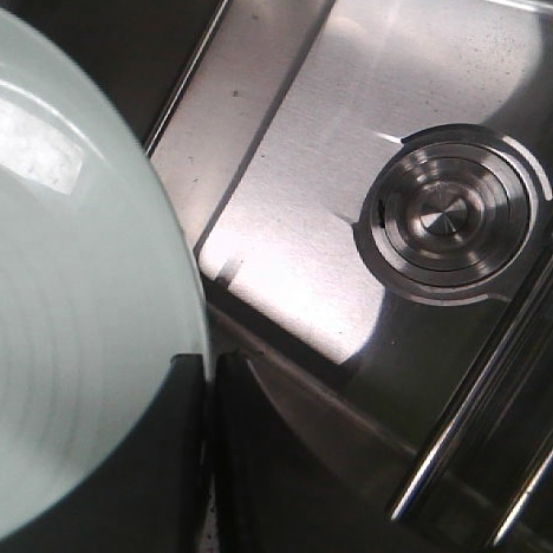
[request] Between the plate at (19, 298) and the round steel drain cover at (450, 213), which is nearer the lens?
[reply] The plate.
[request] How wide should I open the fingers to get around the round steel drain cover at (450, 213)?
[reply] Roughly 11.4 cm.
